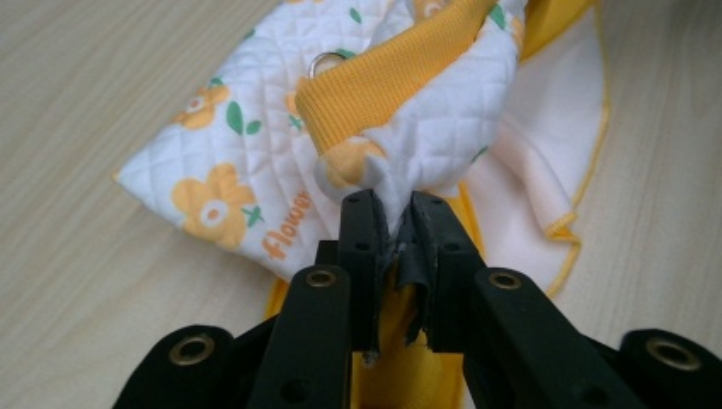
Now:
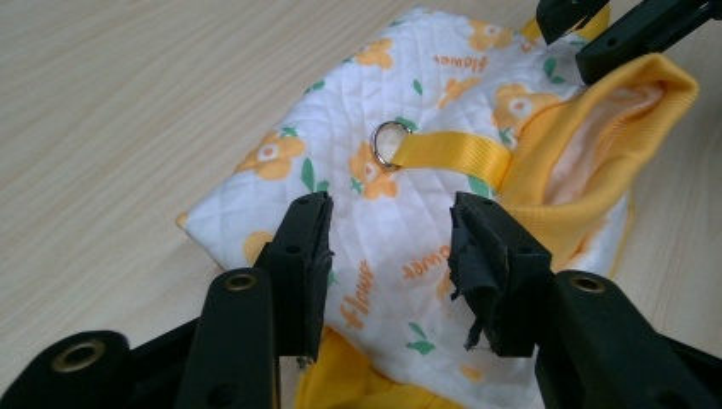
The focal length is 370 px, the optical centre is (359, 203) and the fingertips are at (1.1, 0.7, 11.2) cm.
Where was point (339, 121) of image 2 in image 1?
[271, 62]
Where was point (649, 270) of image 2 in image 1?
[633, 163]
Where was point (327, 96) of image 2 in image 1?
[258, 42]
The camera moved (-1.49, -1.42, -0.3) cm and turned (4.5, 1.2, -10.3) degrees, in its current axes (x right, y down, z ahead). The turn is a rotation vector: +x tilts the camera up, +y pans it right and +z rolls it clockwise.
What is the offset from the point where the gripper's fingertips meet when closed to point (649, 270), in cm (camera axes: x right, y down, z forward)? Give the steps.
Same point in image 1: (633, 163)
Lens distortion: small
With the camera's turn undone = (633, 163) rotated by (-4.5, -1.2, 10.3) degrees = (621, 241)
Parallax in y = 241 - 270 = -29 px
Pixels from centre = 241 - 203 = 38 px
Depth = (focal length * move down - pixels from centre * move ahead) / parallax = (370 * (-1.42) - 38 * (-0.3)) / (-29) = (-525.4 - (-11.4)) / (-29) = -514 / (-29) = 17.7 cm
Right of the camera: about 14.1 cm
Down from the camera: about 3.2 cm
Offset = (right, down, depth) - fingertips = (14.1, 3.2, 17.7) - (1.1, 0.7, 11.2) = (13.0, 2.5, 6.5) cm
Would the fingertips close on that exact spot? no
